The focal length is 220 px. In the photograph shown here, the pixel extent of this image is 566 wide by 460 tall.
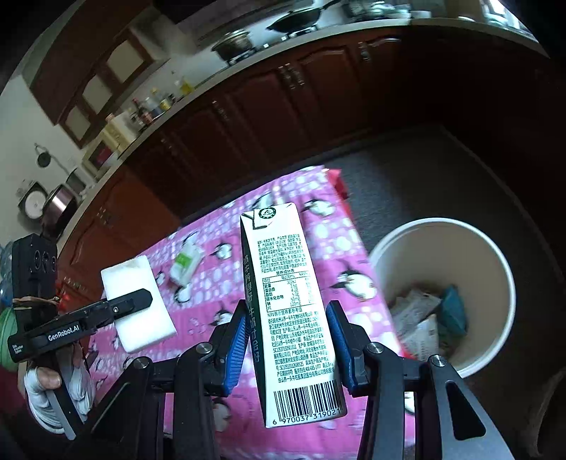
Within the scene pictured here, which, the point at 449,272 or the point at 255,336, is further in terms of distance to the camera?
the point at 449,272

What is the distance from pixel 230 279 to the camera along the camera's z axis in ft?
1.106

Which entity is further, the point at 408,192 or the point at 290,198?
the point at 408,192

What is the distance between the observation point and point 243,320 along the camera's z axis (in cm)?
10.4

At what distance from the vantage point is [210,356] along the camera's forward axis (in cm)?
7.6

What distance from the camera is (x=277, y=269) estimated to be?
0.110m

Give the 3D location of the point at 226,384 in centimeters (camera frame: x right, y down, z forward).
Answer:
(-2.1, 4.8, 6.7)

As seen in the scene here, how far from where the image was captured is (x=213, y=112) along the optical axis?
98.2 cm

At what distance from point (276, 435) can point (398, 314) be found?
0.412m

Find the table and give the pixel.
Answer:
[311, 439]

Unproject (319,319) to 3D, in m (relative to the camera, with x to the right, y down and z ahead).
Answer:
(0.016, 0.031, 0.094)

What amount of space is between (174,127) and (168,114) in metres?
0.094

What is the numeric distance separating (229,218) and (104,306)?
32.4 cm

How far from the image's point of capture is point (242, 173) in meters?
1.337

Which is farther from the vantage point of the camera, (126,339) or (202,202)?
(202,202)

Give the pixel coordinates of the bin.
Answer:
(495, 269)

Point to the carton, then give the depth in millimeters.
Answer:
(290, 301), 100 millimeters

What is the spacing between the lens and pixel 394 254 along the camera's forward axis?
362 millimetres

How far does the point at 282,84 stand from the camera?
0.898 m

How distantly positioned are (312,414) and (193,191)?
1.555 metres
